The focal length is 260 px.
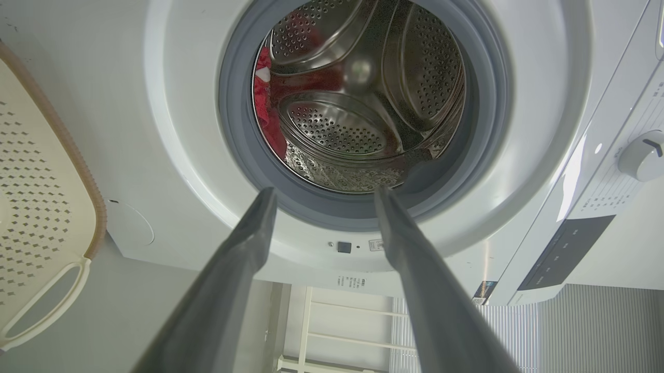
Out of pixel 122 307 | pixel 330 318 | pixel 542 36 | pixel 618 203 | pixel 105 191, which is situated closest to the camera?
pixel 542 36

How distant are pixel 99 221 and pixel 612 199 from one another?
0.684 m

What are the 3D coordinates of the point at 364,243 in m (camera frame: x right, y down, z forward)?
(0.056, 0.103, 0.422)

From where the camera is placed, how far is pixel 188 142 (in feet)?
1.185

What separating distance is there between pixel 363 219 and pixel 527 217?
0.218 meters

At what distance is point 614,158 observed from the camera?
0.281 metres

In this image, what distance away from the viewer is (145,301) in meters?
0.612

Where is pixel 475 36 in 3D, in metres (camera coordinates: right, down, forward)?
(0.144, -0.144, 0.250)

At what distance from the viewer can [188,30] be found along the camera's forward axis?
0.285 metres

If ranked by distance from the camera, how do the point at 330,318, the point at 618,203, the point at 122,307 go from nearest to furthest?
the point at 618,203 → the point at 122,307 → the point at 330,318

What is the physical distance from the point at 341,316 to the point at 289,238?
182.2cm

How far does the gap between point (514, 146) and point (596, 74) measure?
0.100 m

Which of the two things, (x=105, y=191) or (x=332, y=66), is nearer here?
(x=105, y=191)

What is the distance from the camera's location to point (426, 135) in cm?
68.7

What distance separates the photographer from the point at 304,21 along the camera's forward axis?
0.601 meters

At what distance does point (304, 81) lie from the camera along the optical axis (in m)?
0.674

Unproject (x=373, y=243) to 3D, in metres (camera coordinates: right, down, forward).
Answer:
(0.070, 0.103, 0.419)

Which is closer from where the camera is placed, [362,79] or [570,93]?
[570,93]

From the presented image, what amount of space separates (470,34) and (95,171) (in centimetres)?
54.9

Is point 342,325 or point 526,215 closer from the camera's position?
point 526,215

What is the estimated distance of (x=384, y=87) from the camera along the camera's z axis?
0.650 meters

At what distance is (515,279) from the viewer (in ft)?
1.305

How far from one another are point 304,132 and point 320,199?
0.376 meters
